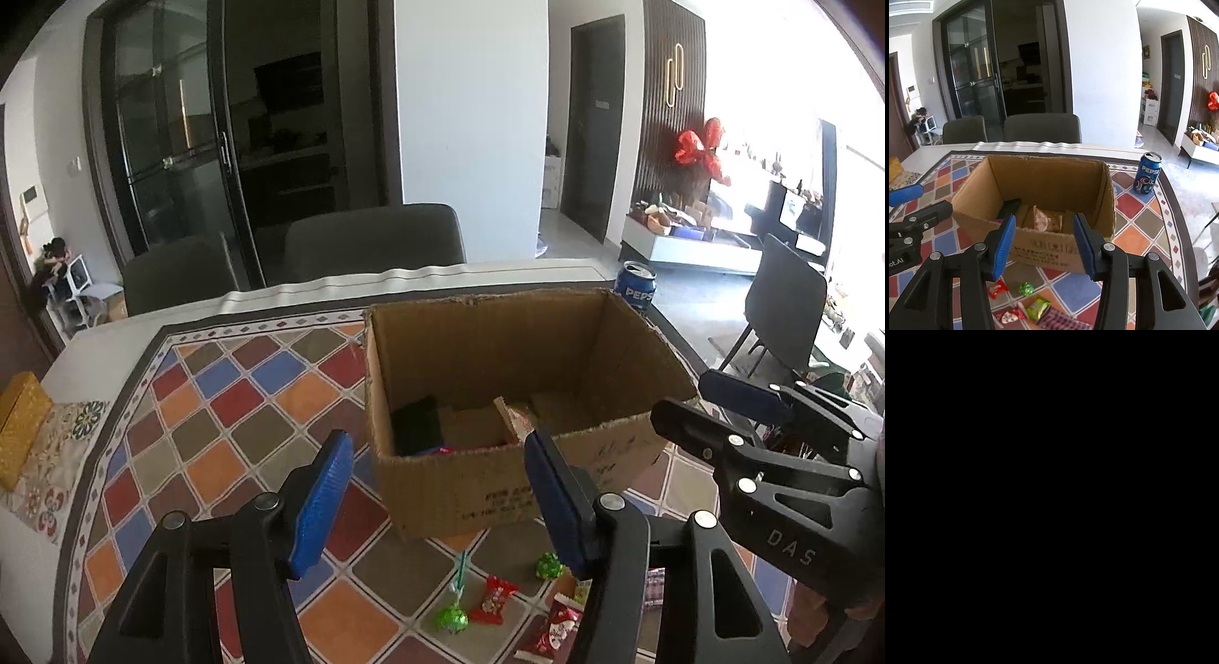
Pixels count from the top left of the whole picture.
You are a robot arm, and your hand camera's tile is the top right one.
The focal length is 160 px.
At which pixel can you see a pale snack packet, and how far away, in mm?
[1045, 221], 282 mm

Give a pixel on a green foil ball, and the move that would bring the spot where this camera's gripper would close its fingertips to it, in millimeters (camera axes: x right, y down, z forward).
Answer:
[1026,288], offset (-35, 157, 68)

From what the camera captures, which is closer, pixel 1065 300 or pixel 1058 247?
pixel 1058 247

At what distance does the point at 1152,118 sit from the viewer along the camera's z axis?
112.52 inches

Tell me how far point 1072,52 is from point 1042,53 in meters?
0.41

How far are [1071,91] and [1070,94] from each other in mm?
31

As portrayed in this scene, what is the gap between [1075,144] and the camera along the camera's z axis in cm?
65.9

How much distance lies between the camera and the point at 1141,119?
122.88 inches

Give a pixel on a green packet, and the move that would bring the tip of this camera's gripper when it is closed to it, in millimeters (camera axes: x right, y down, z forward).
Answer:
(1038, 307), offset (-13, 181, 44)

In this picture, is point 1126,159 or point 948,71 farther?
point 948,71

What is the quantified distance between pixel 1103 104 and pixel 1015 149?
3.094ft

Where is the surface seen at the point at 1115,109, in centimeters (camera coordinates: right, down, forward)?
(53.6, -48.6, 122.6)

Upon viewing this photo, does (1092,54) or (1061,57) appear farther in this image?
(1061,57)

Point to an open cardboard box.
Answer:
[1049, 177]

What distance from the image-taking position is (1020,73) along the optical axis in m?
2.18

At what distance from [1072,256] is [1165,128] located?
3473 mm

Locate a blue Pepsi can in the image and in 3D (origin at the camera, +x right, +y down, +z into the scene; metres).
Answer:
[1147,175], at (0.240, 0.023, 0.350)

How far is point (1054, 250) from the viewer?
0.17 m

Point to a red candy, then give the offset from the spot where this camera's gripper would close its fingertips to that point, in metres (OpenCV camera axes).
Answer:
[997, 289], offset (-0.088, 0.172, 0.069)

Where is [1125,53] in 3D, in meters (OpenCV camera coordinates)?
(0.589, -0.899, 0.927)

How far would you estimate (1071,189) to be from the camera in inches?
12.03

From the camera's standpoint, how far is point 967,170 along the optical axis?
21.13 inches

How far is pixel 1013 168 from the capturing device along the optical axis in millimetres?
304
